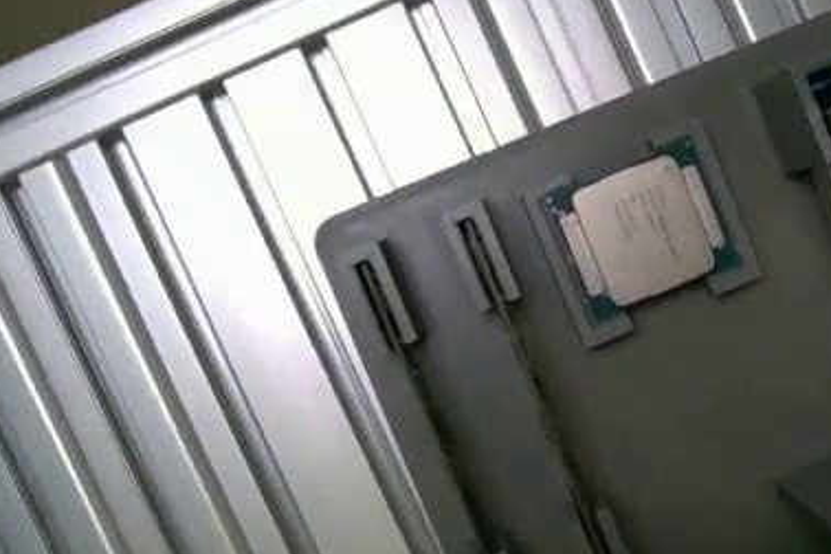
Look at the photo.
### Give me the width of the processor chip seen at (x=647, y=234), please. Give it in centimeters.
To fit around the processor chip seen at (x=647, y=234), the fingers should spread 4.4 cm.

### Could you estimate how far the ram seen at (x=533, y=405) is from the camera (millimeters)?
The estimated depth of the ram seen at (x=533, y=405) from the camera is 301 mm.

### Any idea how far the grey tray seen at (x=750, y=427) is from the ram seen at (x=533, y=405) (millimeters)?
The 3D distance between the grey tray seen at (x=750, y=427) and the ram seen at (x=533, y=405) comes to 77 mm.

